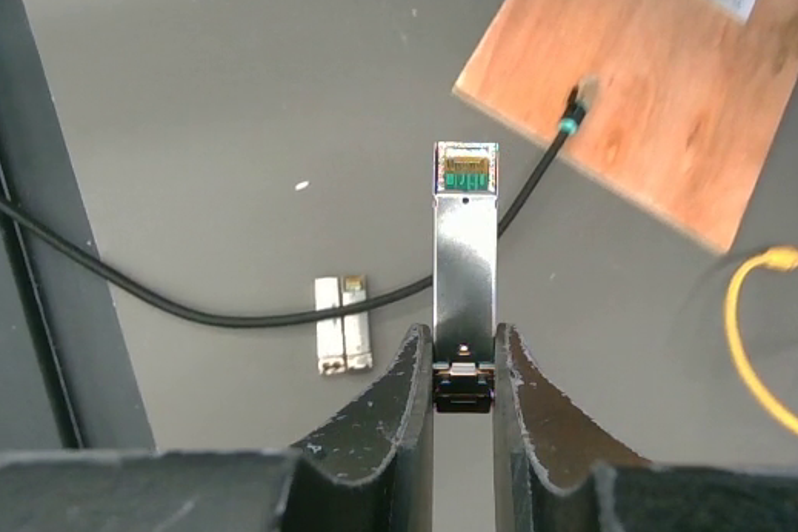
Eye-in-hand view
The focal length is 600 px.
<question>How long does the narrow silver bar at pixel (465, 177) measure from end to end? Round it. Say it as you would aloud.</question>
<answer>five centimetres</answer>
